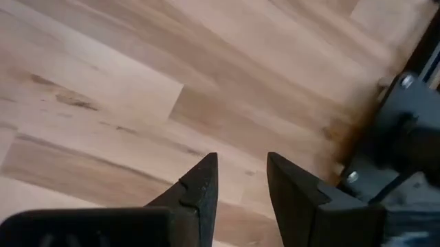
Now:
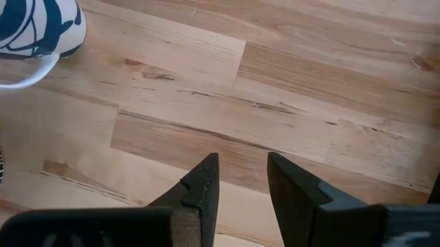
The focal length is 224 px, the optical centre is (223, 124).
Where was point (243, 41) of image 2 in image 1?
[181, 84]
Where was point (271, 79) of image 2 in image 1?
[203, 126]
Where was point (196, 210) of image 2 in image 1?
on the gripper
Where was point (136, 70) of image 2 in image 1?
[48, 91]
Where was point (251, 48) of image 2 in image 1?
[187, 93]
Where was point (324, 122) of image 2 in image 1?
[243, 171]
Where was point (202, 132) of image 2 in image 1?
[123, 168]
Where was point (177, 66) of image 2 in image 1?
[103, 96]
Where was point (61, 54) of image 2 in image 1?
out of view
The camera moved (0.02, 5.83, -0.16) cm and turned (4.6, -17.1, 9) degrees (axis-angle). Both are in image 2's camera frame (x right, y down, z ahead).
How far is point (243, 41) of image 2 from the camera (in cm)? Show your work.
In image 1: (181, 84)
Lens distortion: small
With the camera's turn undone = (181, 84) rotated by (-4.6, 17.1, -9) degrees = (244, 104)
Shift in y = 104 - 41 = 63 px
Pixels from centre = 104 - 124 = -20 px
Depth = (focal length * move down - pixels from centre * move ahead) / shift = (224 * 5.83 - (-20) * (-0.16)) / 63 = (1305.92 - 3.2) / 63 = 1302.72 / 63 = 20.7 cm
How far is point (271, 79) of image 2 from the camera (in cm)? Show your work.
In image 1: (203, 126)
Lens distortion: small
With the camera's turn undone = (203, 126) rotated by (-4.6, 17.1, -9) degrees = (272, 142)
Shift in y = 142 - 79 = 63 px
Pixels from centre = 142 - 124 = 18 px
Depth = (focal length * move down - pixels from centre * move ahead) / shift = (224 * 5.83 - 18 * (-0.16)) / 63 = (1305.92 - (-2.88)) / 63 = 1308.8 / 63 = 20.8 cm
